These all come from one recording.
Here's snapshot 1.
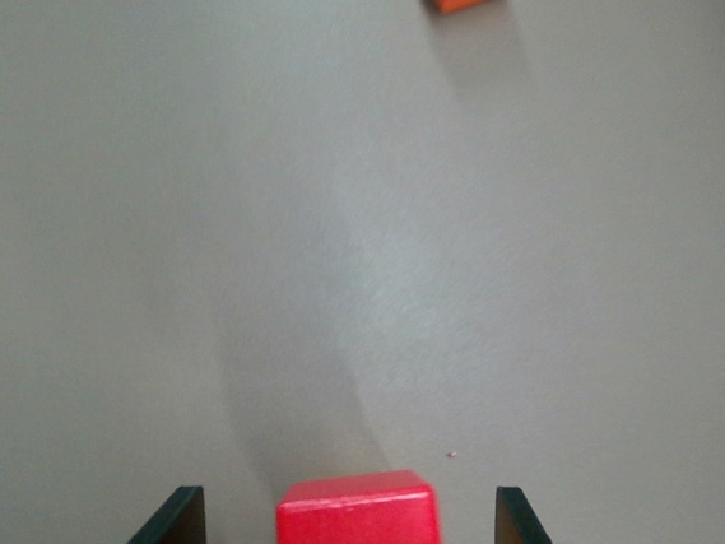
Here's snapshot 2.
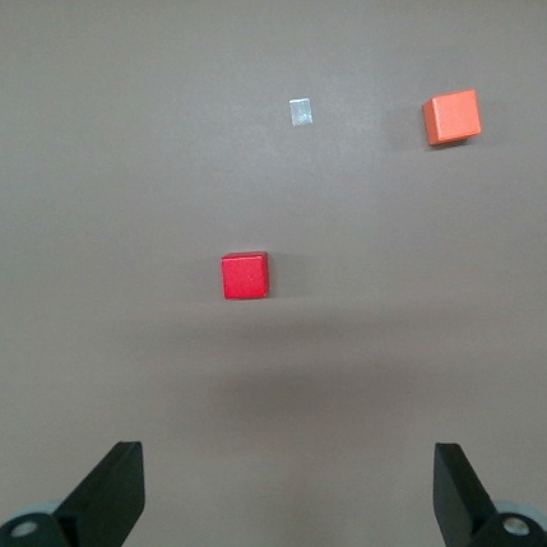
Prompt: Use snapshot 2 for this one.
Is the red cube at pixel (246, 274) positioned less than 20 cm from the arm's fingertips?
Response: no

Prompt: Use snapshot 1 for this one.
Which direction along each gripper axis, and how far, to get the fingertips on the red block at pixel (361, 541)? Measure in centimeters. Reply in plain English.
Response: 0 cm right, 1 cm down and 1 cm back in the gripper frame.

